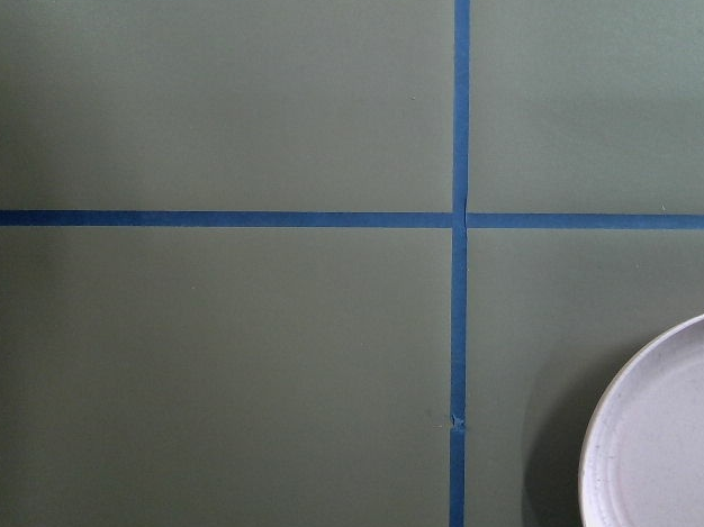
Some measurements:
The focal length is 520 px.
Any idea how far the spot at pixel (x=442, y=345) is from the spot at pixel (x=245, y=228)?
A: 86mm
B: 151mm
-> B
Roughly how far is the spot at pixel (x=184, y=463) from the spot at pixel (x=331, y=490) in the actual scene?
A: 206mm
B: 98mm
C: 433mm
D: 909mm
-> B
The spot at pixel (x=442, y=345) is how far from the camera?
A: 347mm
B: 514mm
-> A
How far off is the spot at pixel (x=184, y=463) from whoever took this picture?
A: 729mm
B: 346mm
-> B
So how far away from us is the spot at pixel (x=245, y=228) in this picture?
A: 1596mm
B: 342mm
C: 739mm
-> B
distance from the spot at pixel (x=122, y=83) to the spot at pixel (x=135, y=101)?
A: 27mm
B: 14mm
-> B
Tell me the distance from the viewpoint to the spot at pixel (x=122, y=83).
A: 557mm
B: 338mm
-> B
